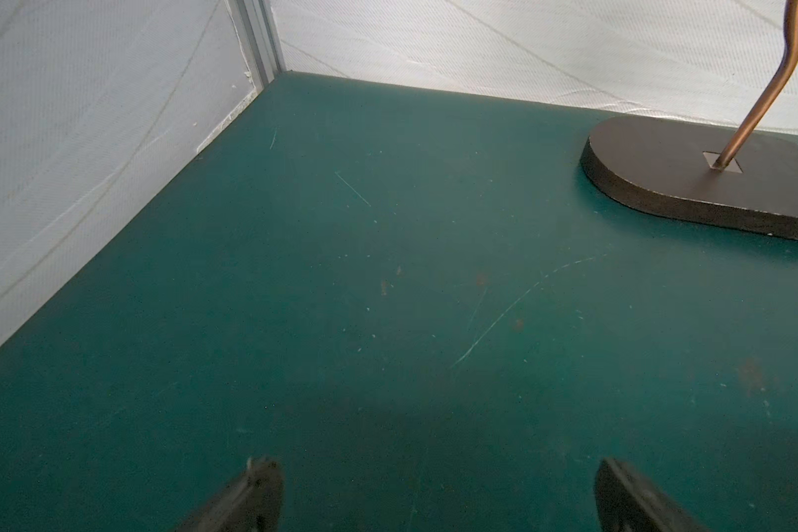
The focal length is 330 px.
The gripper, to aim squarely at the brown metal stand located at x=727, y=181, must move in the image up.
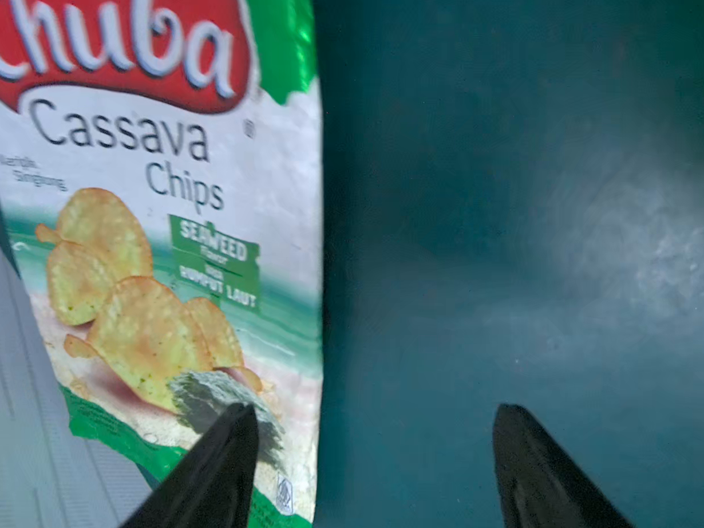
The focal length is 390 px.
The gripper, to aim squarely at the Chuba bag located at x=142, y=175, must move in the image up.
